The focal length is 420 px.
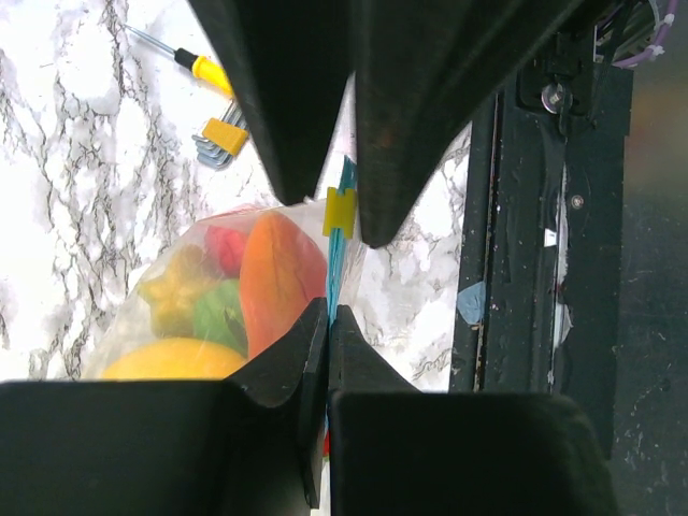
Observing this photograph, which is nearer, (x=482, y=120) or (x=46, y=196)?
(x=46, y=196)

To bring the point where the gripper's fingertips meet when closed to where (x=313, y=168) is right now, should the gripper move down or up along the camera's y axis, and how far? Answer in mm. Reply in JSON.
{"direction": "up", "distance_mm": 42}

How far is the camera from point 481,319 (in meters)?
0.38

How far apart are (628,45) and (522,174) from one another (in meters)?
0.17

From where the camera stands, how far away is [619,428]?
0.37 metres

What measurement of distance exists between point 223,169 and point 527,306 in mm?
291

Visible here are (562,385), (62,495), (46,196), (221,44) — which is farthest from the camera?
(562,385)

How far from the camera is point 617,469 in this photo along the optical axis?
0.37 meters

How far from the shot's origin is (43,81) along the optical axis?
13.43 inches

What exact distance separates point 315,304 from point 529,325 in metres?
0.30

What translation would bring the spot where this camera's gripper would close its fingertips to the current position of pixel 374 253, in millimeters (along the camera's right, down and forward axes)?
(30, -27, 214)

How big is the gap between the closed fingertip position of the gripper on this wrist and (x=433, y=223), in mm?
242

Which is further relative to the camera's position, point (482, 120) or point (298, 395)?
point (482, 120)

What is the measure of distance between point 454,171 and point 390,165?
1.053 feet

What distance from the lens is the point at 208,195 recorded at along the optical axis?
350 millimetres

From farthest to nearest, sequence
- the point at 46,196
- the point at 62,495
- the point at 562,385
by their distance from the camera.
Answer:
the point at 562,385, the point at 46,196, the point at 62,495

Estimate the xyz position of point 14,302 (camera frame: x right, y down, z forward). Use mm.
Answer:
(-261, 31, 327)

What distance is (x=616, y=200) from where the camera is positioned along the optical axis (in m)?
0.39

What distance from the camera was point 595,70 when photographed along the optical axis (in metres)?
0.39

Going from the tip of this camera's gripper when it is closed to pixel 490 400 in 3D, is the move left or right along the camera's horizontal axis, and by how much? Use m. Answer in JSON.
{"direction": "right", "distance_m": 0.018}

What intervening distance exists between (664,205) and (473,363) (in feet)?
0.78

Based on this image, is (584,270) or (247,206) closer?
(247,206)

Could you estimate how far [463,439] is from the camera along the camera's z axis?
3.1 centimetres

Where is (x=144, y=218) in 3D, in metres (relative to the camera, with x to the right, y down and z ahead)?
(-0.166, -0.036, 0.343)

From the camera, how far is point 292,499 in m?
0.07

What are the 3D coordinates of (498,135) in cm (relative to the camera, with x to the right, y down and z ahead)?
(13.9, -11.7, 38.6)

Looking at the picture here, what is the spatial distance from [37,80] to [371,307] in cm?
33.3
